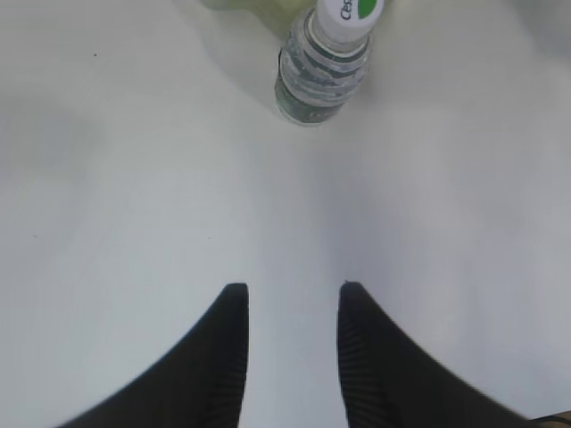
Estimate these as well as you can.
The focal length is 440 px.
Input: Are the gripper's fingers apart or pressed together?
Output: The two fingers are apart, with a gap between them.
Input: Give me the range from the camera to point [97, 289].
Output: In camera coordinates, point [97, 289] has a depth of 14.8 inches.
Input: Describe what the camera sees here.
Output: Two black gripper fingers reach in from the bottom over a plain, pale surface. Near the top is a clear bottle with a green and white cap, next to part of a yellowish-green object that is cut off by the edge of the photo.
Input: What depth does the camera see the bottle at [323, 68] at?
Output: The range from the camera to the bottle at [323, 68] is 10.4 inches.
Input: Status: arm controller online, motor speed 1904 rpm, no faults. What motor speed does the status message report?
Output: The reported motor speed is 1904 rpm.
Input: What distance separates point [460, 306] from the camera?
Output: In this image, the depth of point [460, 306] is roughly 15.7 inches.
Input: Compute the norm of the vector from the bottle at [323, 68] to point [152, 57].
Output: The estimated distance from point [152, 57] to the bottle at [323, 68] is 7.5 inches.
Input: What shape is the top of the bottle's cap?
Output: Round, like a disc
